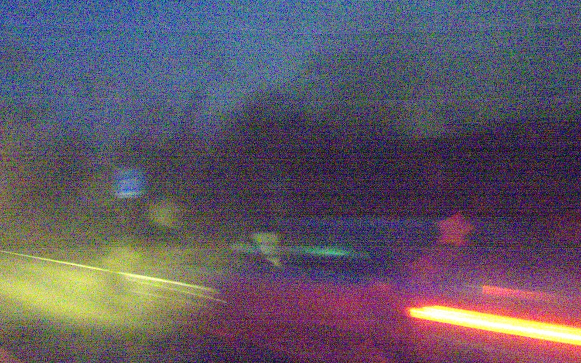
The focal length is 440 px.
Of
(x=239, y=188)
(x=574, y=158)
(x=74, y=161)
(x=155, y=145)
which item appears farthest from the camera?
(x=74, y=161)

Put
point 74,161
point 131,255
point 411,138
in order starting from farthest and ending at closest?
1. point 74,161
2. point 131,255
3. point 411,138

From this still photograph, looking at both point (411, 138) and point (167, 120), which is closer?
point (411, 138)

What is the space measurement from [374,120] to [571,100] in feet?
17.2

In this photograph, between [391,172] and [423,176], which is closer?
[423,176]

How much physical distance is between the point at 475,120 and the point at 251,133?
922 cm

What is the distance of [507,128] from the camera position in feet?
40.4

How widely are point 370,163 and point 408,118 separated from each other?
6.00 feet

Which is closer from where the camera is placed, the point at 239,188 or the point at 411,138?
the point at 411,138

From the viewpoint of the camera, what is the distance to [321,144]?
16.9 meters

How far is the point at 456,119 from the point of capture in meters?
13.3

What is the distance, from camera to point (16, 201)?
33556 mm

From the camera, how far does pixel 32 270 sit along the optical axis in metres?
11.4

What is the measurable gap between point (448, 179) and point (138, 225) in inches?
581

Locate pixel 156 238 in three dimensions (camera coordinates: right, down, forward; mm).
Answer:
(-5553, 2304, 18262)

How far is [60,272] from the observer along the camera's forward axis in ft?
36.0

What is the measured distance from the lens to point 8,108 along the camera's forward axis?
170 feet

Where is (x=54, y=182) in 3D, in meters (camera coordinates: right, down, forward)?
(-16.77, 0.08, 31.68)

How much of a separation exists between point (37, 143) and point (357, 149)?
136ft

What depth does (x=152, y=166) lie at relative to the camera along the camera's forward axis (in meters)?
25.2

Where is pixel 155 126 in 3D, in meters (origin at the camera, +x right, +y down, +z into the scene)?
(-8.43, -3.35, 27.99)

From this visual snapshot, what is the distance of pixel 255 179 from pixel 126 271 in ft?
23.4

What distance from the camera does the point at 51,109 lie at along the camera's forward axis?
5304cm
